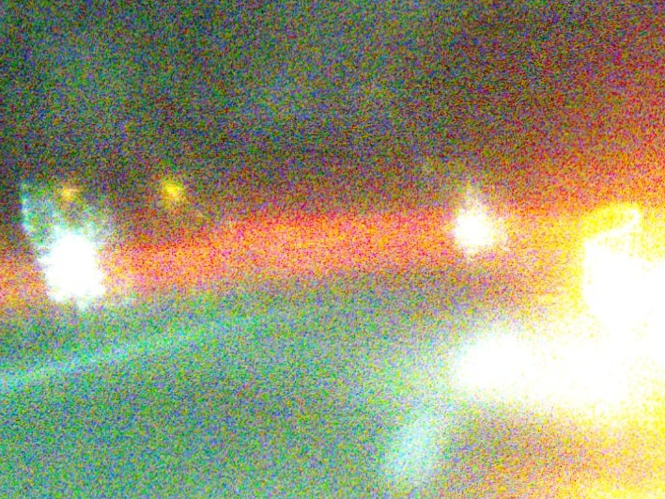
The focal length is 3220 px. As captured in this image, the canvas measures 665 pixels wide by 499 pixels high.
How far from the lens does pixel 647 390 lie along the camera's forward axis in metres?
16.6

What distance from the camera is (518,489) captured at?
1800cm

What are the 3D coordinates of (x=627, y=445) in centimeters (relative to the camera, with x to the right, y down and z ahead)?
(151, 100, 1657)

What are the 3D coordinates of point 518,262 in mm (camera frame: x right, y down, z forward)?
(3801, 275, 66085)

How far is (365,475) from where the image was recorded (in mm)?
18724

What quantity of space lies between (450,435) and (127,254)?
14154mm

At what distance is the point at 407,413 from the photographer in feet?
81.7

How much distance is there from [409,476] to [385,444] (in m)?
2.18

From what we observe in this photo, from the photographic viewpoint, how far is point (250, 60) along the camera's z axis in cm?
6394

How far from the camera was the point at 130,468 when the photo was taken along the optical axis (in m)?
19.7

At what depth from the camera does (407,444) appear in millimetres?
21138

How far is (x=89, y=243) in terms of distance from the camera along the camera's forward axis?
3602 centimetres

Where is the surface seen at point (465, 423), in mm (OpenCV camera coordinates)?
(961, 1246, 23323)

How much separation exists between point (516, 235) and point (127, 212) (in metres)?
30.1

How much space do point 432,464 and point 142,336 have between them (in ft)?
45.2

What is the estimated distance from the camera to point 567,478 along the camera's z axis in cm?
1934
